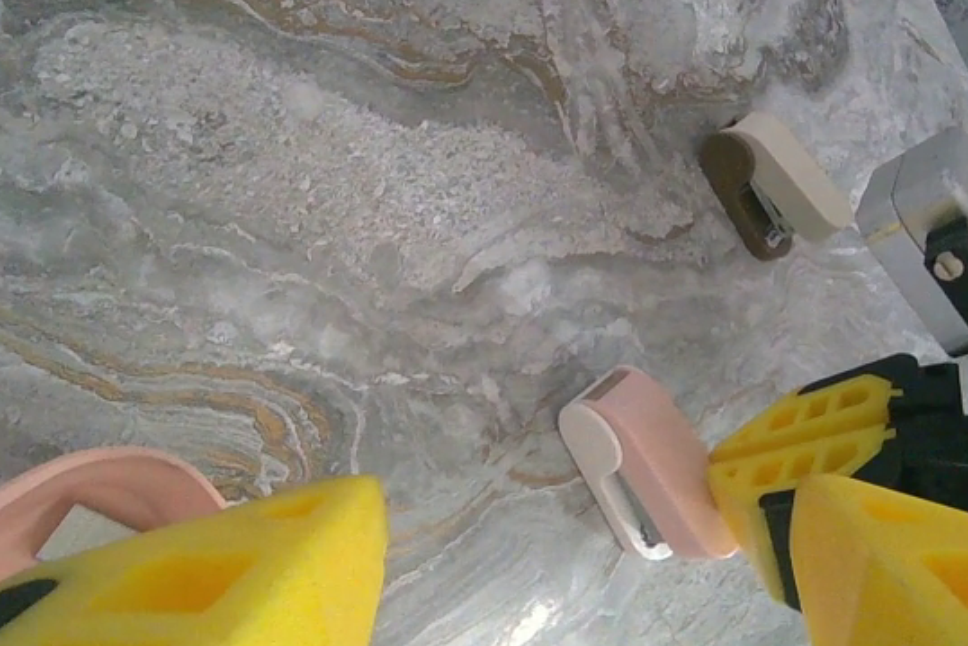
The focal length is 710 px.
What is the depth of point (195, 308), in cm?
18.2
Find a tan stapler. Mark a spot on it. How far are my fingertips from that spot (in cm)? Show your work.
Where the fingertips would meet: at (589, 515), depth ≈ 9.3 cm
Tan stapler: at (778, 175), depth ≈ 29.5 cm
Forward = object depth - fingertip depth = 29.5 - 9.3 = 20.2 cm
Right of the fingertips ≈ 8.2 cm
Down from the fingertips ≈ -6.6 cm
Straight-line distance = √(forward² + right² + down²) = √(20.2² + 8.2² + (-6.6)²) = 22.8 cm
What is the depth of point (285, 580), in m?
0.065
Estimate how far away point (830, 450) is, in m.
0.194
